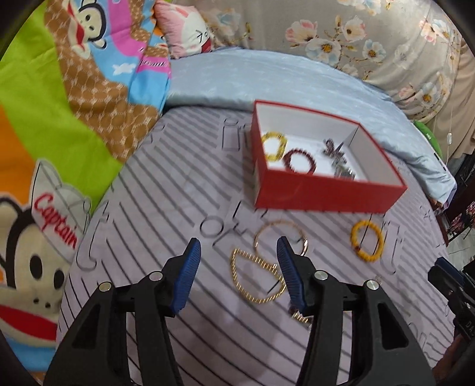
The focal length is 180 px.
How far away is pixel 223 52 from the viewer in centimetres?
75.5

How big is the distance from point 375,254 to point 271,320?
0.16 metres

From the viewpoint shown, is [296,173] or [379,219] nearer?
[296,173]

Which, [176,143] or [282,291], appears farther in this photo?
[176,143]

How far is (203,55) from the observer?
67.5 cm

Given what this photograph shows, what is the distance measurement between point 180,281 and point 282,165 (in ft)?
0.77

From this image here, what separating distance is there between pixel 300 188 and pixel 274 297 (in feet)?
0.38

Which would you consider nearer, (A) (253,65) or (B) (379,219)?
(B) (379,219)

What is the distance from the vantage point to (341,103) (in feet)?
1.46

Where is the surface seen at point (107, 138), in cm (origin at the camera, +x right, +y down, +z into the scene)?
(-24.2, -10.0, 26.6)

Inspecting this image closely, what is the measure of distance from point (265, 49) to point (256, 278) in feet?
3.81

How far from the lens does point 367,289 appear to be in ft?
0.19

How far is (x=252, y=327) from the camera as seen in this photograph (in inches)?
5.27

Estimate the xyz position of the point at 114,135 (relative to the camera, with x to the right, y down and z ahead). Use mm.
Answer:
(-245, -114, 292)

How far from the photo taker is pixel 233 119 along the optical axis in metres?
0.35

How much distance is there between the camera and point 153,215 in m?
0.19

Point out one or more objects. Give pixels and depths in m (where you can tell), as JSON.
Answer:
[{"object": "thin gold bangle", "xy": [305, 244]}, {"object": "red box", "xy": [326, 193], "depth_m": 0.190}, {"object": "yellow bead bracelet", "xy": [274, 146]}, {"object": "dark red bead bracelet", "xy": [298, 160]}]

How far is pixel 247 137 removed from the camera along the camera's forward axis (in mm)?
311
